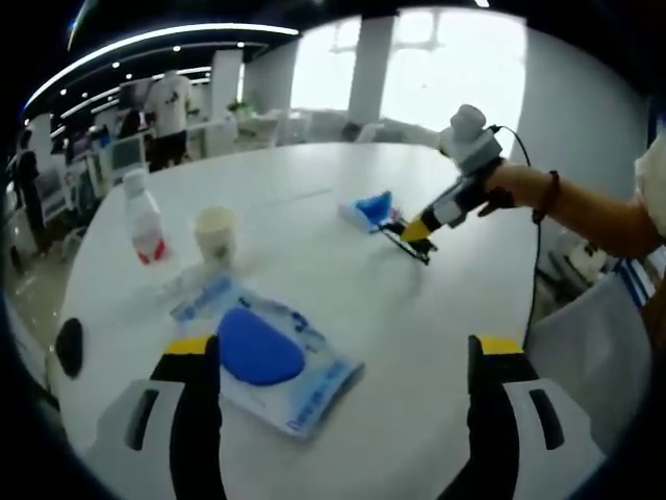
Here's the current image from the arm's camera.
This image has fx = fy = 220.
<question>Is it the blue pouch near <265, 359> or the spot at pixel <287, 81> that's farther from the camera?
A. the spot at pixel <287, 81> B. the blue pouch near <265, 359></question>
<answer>A</answer>
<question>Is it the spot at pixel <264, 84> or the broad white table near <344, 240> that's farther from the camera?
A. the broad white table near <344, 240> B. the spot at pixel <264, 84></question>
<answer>B</answer>
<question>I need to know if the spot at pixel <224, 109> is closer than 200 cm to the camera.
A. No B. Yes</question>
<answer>A</answer>
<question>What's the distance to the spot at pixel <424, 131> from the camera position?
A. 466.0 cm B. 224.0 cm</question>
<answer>B</answer>
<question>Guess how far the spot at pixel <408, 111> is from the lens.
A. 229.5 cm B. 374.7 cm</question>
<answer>A</answer>
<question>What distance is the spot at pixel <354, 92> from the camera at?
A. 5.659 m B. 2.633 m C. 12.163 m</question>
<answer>B</answer>
